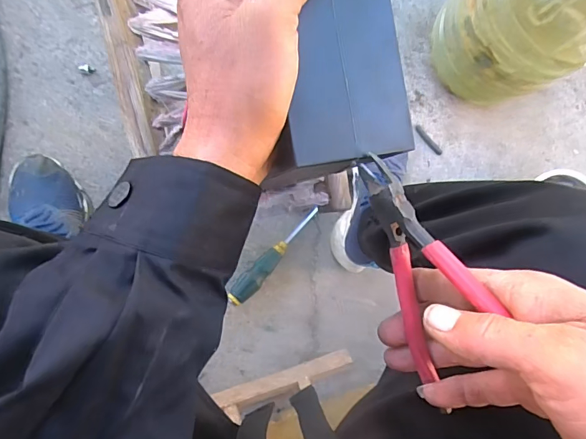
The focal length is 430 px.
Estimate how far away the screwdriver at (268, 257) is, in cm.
74.6
